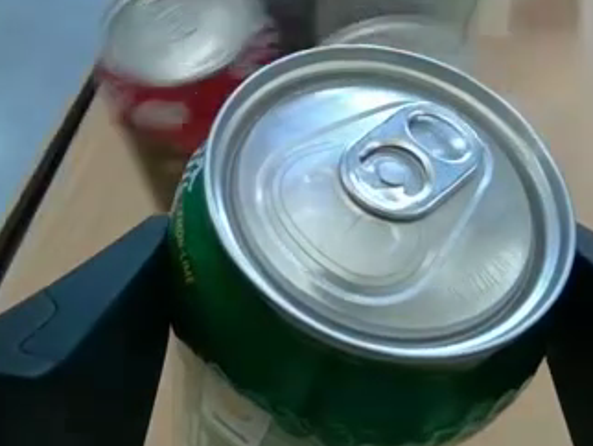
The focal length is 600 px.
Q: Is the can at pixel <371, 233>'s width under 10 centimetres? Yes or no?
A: Yes
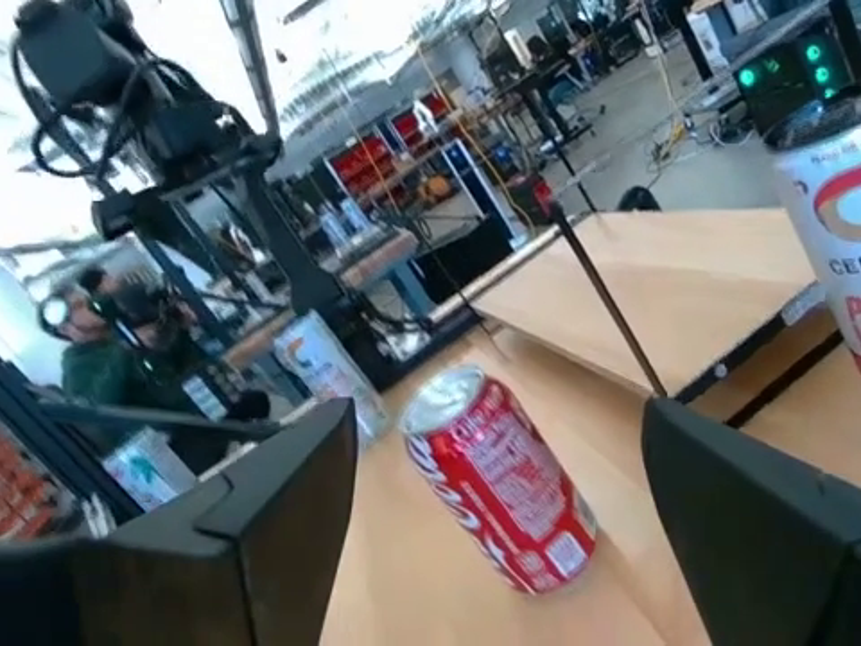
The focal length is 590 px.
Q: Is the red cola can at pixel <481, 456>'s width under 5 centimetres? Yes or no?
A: No
